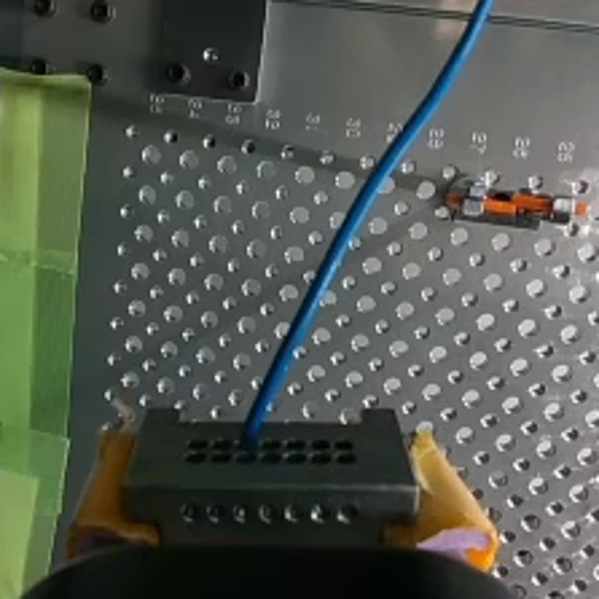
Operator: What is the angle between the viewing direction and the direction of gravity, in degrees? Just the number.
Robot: 10
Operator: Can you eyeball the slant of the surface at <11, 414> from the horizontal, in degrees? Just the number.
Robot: 0
